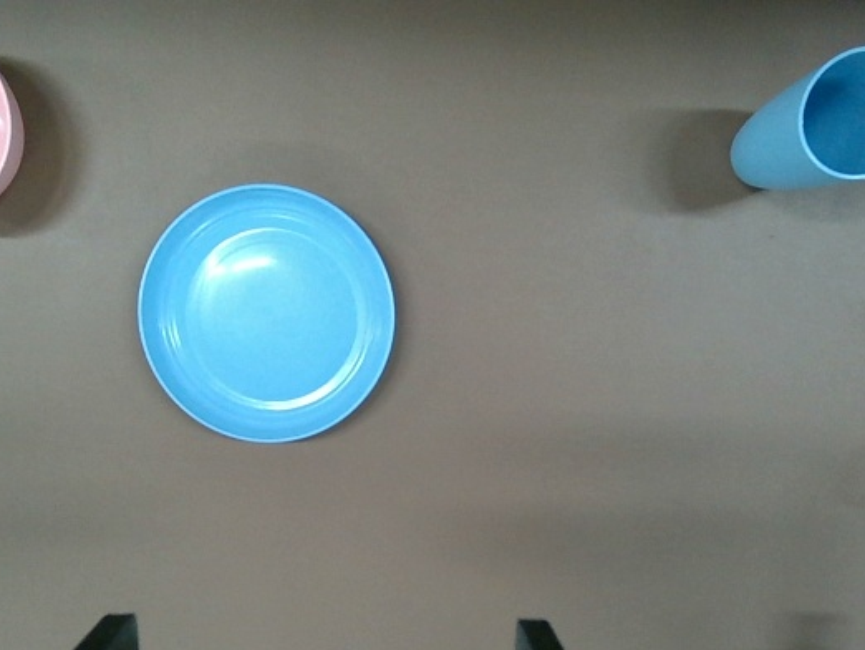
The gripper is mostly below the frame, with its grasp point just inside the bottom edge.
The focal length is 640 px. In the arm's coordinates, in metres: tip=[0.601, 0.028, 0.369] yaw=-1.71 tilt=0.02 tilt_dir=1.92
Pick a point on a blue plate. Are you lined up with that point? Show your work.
Blue plate: at (265, 297)
Where the gripper would land: (366, 416)
Offset right in the image: about -0.078 m
Offset up in the image: about 0.098 m
Image right, in the arm's axes = (cos(yaw), sin(yaw)) = (cos(-1.71), sin(-1.71)) = (-0.139, -0.990)
Image up, in the arm's axes = (-sin(yaw), cos(yaw)) = (0.990, -0.139)
Move = offset right * image right + offset up * image up = -0.078 * (-0.139, -0.990) + 0.098 * (0.990, -0.139) = (0.108, 0.064) m
Target = tip + move = (0.601, 0.028) + (0.108, 0.064) = (0.709, 0.092) m
Distance to move = sqrt(0.108^2 + 0.064^2) = 0.126 m
Lined up (within 0.02 m)? 0.126 >= 0.02, so no
